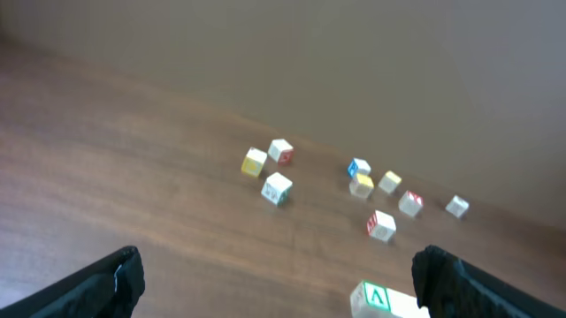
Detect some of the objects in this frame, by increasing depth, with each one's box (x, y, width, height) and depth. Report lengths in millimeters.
- small white cube: [262, 172, 31, 34]; 408 mm
- small white cube: [366, 210, 30, 32]; 420 mm
- small white cube: [241, 148, 26, 29]; 446 mm
- small white cube: [268, 139, 26, 25]; 507 mm
- small white cube: [349, 173, 25, 26]; 508 mm
- small white cube: [399, 191, 24, 26]; 523 mm
- small white cube: [348, 158, 23, 20]; 564 mm
- small white cube: [379, 170, 23, 24]; 566 mm
- small white cube: [446, 195, 23, 23]; 585 mm

